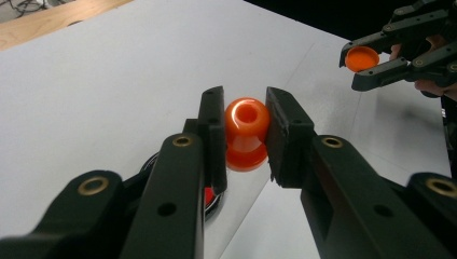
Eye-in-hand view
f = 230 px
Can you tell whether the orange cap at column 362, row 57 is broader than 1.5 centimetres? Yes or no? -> yes
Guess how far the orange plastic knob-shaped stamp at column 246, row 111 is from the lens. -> around 9.6 centimetres
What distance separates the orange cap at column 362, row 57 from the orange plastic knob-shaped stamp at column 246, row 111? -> around 17.1 centimetres
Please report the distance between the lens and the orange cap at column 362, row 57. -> around 21.0 centimetres
